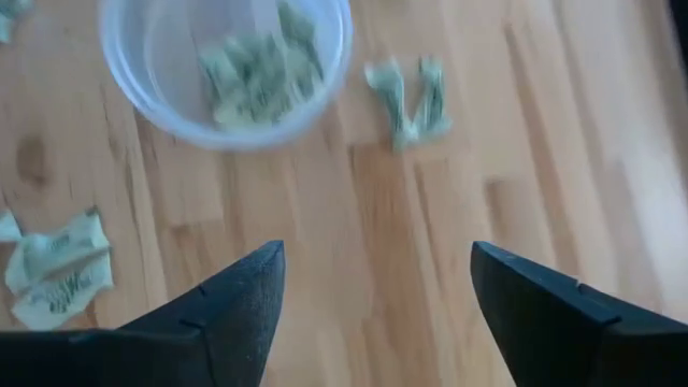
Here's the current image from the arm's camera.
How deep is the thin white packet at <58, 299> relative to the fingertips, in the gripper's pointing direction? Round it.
roughly 3 in
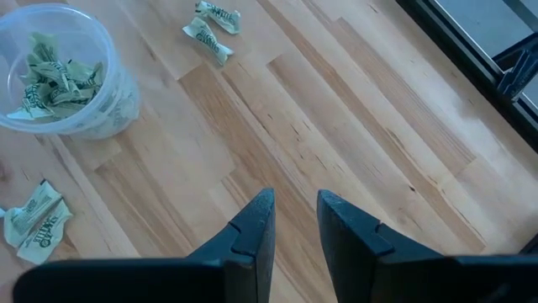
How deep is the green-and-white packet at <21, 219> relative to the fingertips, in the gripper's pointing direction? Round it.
roughly 5 in
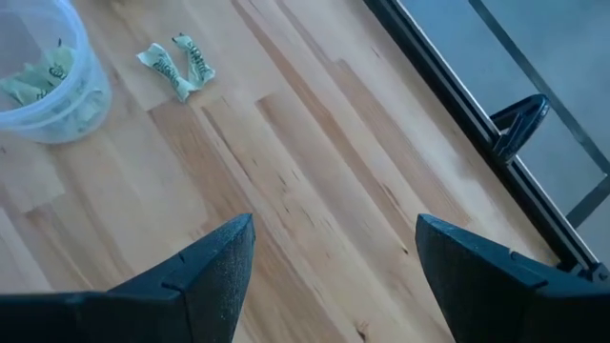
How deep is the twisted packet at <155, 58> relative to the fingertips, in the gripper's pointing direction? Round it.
roughly 9 in
